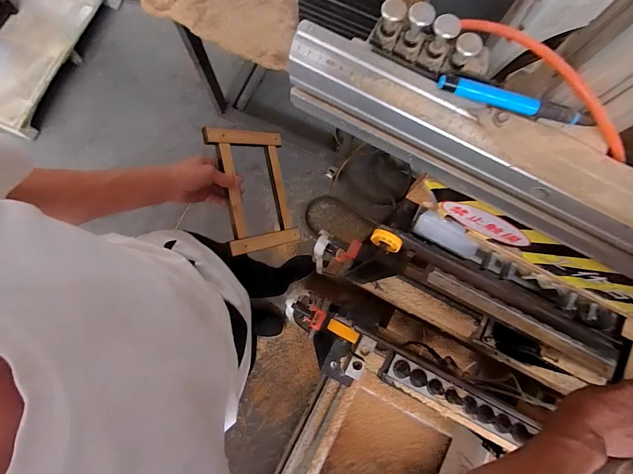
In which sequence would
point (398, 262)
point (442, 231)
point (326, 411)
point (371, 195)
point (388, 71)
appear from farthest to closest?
point (371, 195) → point (326, 411) → point (398, 262) → point (442, 231) → point (388, 71)

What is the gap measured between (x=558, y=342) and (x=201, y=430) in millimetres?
682

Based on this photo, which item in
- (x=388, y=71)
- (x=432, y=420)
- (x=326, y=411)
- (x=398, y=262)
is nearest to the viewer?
(x=388, y=71)

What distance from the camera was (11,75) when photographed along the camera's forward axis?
1755 millimetres

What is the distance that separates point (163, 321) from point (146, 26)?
2085mm

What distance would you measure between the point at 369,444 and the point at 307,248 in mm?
894

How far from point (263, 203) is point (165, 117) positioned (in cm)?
73.3

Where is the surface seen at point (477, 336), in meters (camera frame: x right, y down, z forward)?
(0.469, 0.291, 0.950)

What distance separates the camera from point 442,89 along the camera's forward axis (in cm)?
26.2

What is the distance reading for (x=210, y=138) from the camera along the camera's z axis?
589 millimetres

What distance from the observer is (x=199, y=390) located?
0.970 feet

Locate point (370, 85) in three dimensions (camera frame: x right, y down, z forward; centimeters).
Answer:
(4.6, -12.7, 27.3)

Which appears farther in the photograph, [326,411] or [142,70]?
[142,70]

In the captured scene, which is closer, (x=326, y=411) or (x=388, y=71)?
(x=388, y=71)

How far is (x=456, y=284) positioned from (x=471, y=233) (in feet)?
0.819

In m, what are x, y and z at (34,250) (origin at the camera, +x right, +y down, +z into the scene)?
(-0.188, 0.009, 0.216)

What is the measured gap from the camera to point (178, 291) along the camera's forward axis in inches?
13.19

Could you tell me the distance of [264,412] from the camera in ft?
4.647

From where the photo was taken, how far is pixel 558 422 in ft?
1.297

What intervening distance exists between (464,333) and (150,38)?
2085mm

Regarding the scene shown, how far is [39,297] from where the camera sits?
185mm

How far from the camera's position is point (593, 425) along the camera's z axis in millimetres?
383

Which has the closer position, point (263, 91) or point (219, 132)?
point (219, 132)
